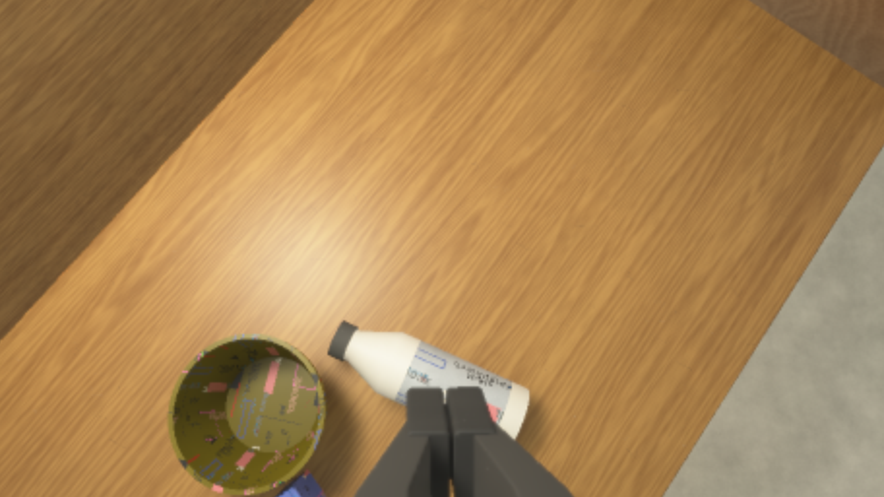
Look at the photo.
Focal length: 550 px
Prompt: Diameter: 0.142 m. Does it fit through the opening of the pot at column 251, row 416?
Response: no

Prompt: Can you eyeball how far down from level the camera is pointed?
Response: 78°

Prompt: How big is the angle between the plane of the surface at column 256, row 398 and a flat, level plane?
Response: 0°

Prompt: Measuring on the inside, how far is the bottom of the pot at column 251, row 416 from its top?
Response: 0.073 m

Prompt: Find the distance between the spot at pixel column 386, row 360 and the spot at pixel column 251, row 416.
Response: 0.131 m

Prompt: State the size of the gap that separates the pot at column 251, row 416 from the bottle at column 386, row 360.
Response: 0.014 m

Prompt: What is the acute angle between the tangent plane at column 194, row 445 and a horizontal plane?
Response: 83°

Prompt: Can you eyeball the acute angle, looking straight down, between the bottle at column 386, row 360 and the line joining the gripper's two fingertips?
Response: 25°

